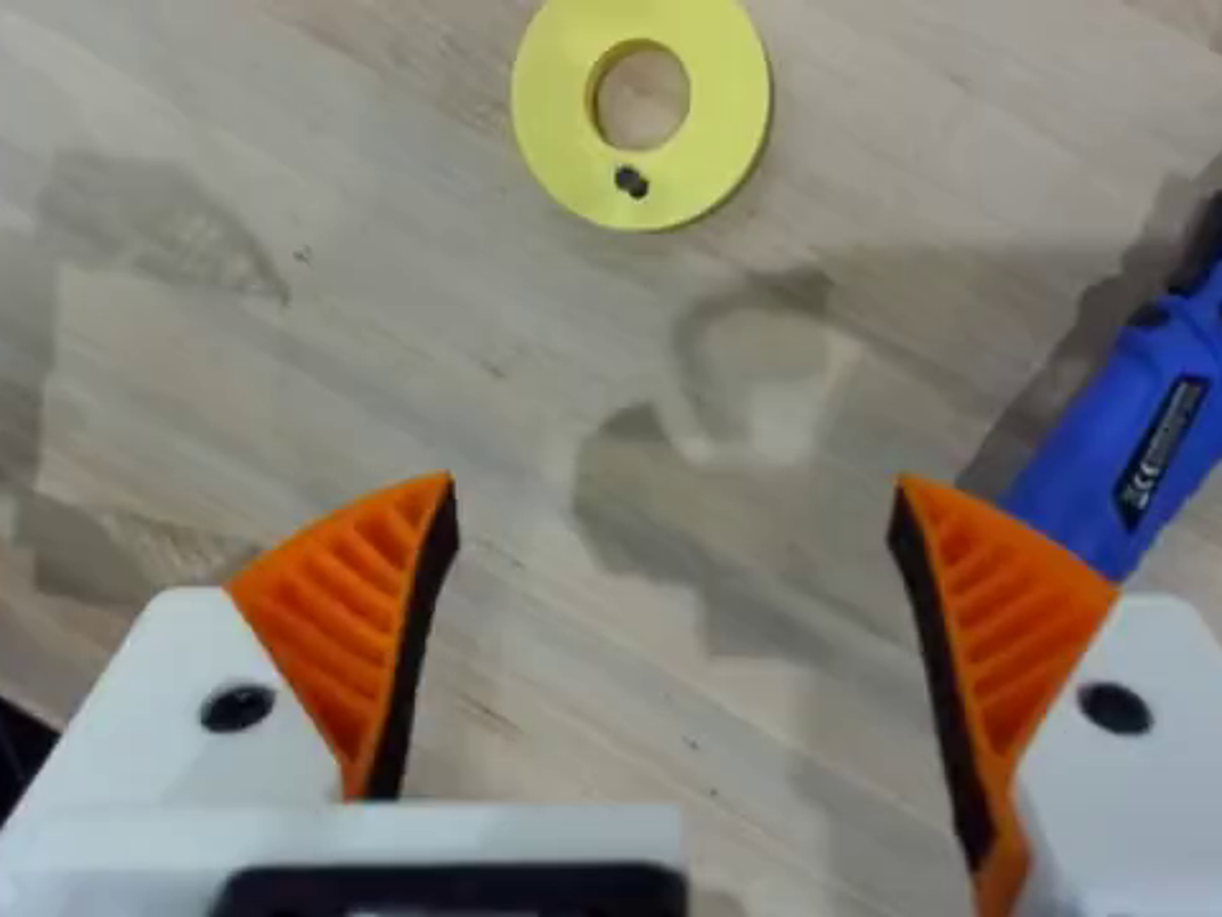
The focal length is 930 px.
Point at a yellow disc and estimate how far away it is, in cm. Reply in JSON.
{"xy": [635, 189], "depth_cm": 31.8}
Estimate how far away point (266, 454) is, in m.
0.375
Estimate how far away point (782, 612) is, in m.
0.359
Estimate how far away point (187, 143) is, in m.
0.355
